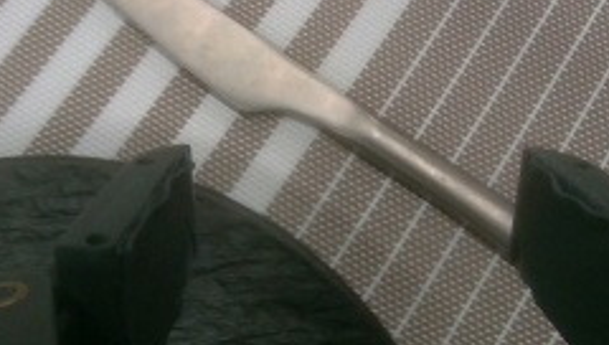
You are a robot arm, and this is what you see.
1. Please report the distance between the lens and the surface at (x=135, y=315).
72 mm
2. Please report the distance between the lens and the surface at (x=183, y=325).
144 mm
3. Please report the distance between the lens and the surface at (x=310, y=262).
136 mm
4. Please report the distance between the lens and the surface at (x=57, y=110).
162 mm
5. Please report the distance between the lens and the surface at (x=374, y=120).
162 mm
